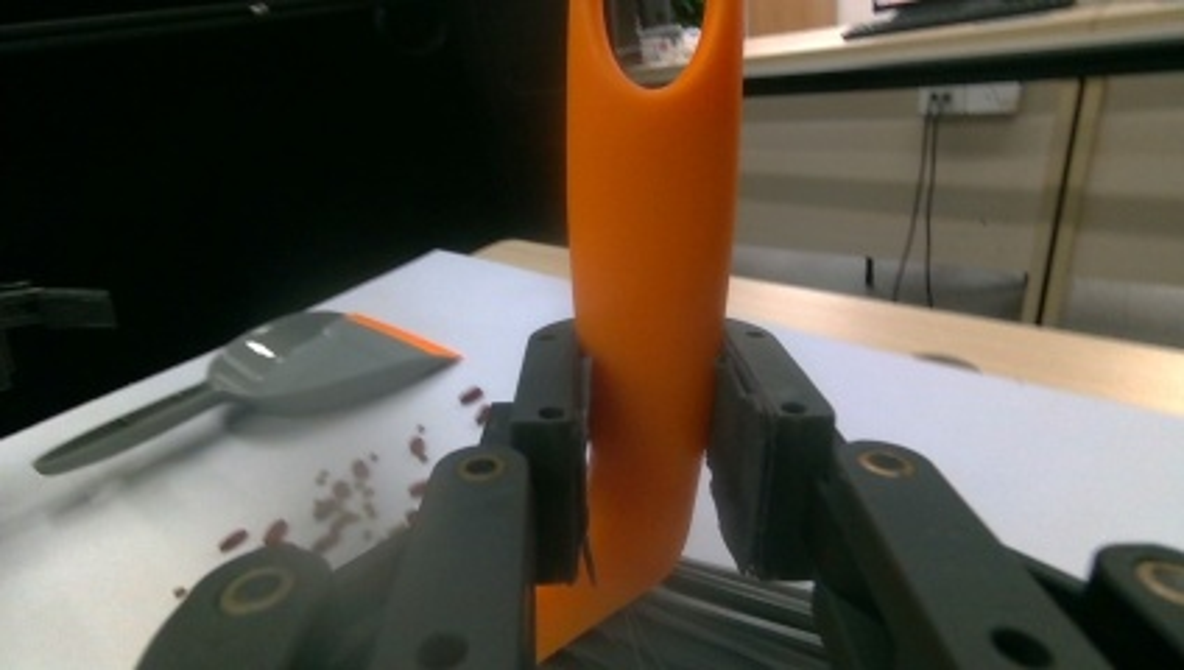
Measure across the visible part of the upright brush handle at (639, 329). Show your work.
True size ≈ 2.2 cm
Edges: (576, 326), (721, 333)
Apparent size = √((721 − 576)² + (333 − 326)²) = 145 px
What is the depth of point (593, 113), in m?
0.081
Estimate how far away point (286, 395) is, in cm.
41.8
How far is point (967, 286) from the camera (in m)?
1.529
